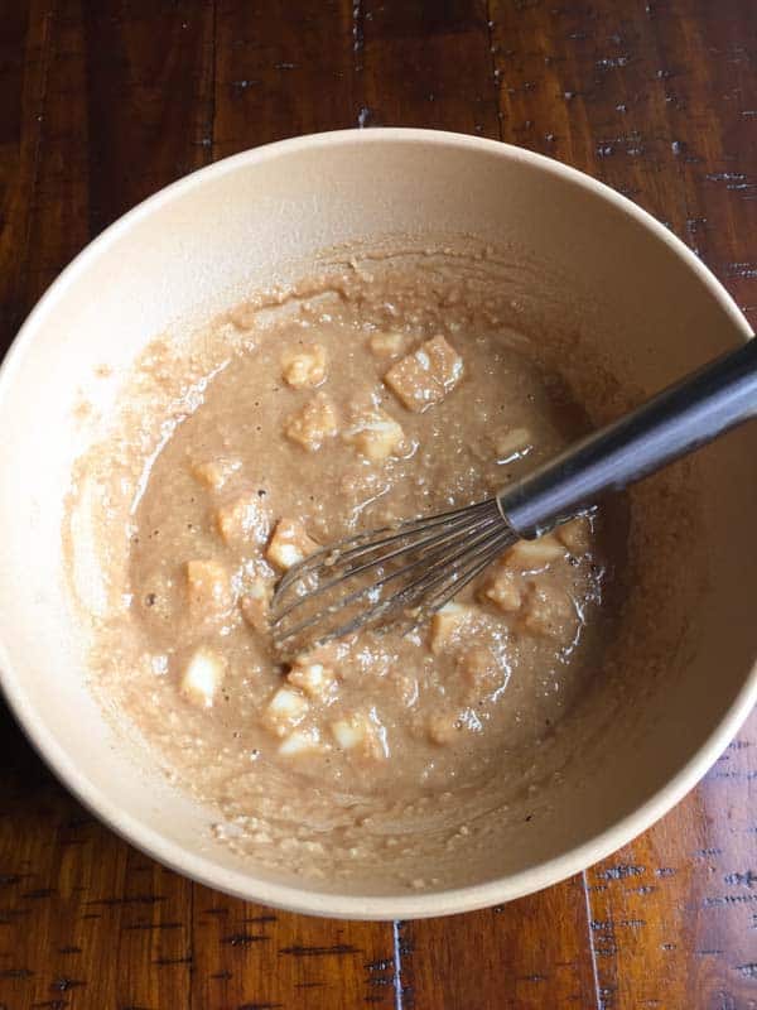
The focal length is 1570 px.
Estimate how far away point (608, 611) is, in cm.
53.9
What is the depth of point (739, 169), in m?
0.587
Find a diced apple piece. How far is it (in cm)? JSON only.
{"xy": [425, 374], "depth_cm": 56.6}
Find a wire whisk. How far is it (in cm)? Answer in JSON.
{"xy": [387, 575], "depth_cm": 53.8}
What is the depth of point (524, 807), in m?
0.499
